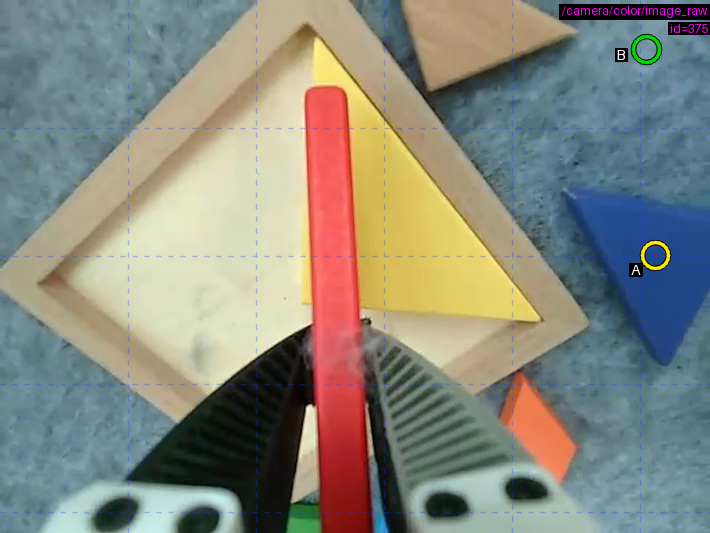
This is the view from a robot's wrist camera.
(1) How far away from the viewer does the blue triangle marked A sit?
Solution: 13.4 cm
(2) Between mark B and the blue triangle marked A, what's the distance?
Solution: 5.2 cm
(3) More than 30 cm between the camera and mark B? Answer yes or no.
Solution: no
